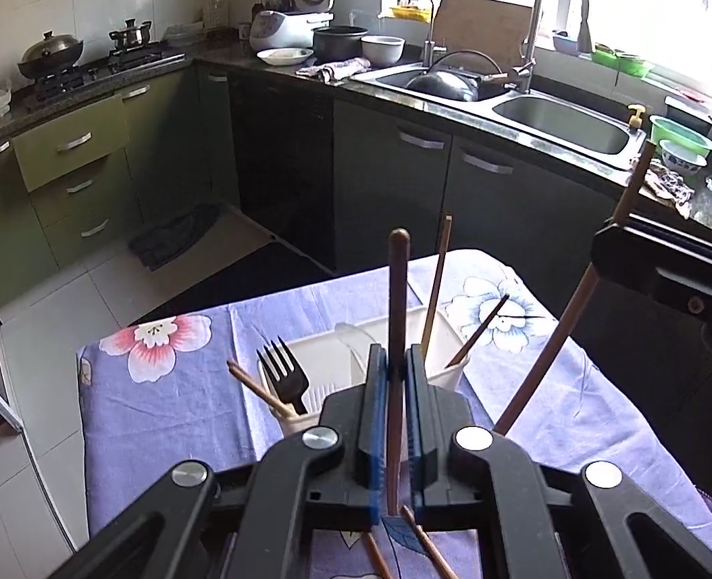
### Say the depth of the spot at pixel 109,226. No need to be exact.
163cm

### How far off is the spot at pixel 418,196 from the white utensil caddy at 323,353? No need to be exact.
85cm

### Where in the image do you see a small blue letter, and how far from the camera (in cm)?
I can't find the small blue letter in this picture.

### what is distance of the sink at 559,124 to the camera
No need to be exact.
105cm

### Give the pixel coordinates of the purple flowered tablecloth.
161,421

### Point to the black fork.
282,373

